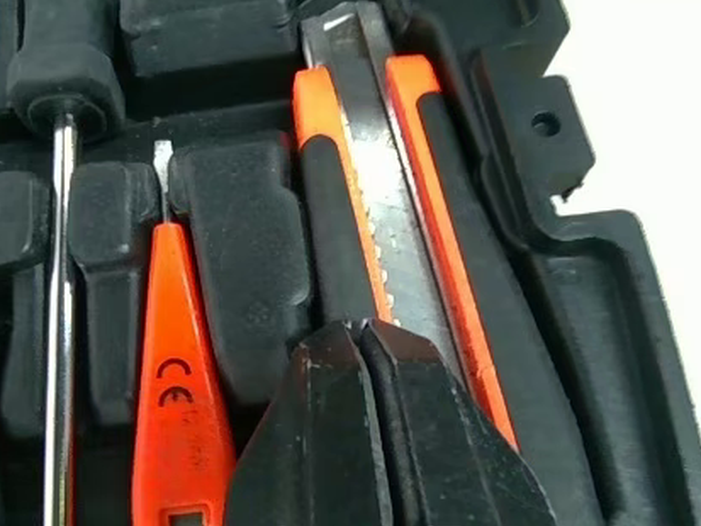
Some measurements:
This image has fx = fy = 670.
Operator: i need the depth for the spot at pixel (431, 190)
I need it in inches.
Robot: The spot at pixel (431, 190) sits about 4.6 inches away.
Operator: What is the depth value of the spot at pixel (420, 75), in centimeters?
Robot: Estimated at 12.9 centimeters.
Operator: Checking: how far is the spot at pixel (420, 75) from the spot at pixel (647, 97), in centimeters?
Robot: Looks like 6.2 centimeters.
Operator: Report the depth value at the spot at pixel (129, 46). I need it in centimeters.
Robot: The spot at pixel (129, 46) sits about 13.6 centimeters away.
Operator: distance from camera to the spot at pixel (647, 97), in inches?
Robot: It's about 6.3 inches away.
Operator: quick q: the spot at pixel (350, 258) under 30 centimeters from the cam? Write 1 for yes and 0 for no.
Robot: 1
